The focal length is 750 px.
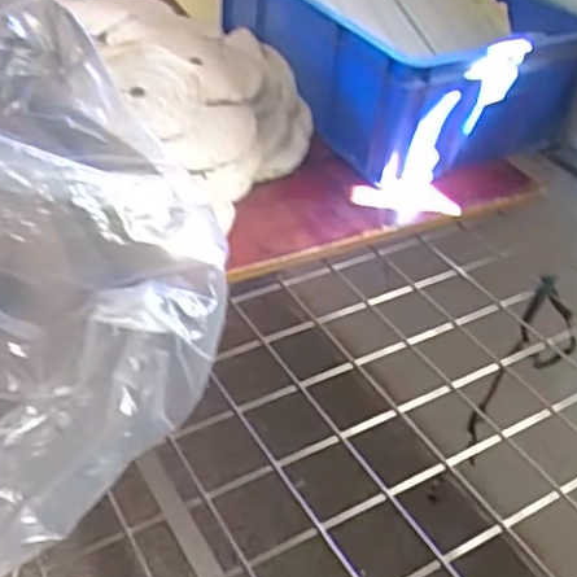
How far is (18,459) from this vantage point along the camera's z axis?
56.8 centimetres

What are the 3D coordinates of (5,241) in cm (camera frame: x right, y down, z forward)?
(-20.5, -3.4, 54.0)

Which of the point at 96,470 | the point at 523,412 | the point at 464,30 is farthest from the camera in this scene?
the point at 464,30

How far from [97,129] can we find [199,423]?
11.20 inches

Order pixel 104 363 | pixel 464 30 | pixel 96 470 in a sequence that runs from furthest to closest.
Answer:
pixel 464 30
pixel 104 363
pixel 96 470

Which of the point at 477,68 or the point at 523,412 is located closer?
the point at 523,412

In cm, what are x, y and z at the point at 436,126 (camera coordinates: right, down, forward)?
(17.4, -19.1, 88.3)

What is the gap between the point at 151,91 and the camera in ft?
2.988

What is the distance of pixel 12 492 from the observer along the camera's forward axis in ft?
1.848

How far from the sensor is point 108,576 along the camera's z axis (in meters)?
1.322

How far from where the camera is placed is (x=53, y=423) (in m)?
0.595

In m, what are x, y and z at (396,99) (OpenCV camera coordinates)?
(0.123, -0.216, 0.853)

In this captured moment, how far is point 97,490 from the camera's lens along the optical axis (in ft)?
1.875

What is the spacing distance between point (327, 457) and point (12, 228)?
32.2 centimetres

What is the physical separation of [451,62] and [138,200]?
42.2 cm

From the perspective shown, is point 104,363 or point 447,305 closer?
point 104,363

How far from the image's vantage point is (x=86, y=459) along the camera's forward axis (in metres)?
0.561

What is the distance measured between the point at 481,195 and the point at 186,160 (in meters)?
0.370

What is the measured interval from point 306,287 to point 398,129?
0.750 ft

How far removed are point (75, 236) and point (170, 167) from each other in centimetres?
15.8

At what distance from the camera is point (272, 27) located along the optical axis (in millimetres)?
1015

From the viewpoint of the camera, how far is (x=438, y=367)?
74.0 cm

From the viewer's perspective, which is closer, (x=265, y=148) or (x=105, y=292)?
(x=105, y=292)
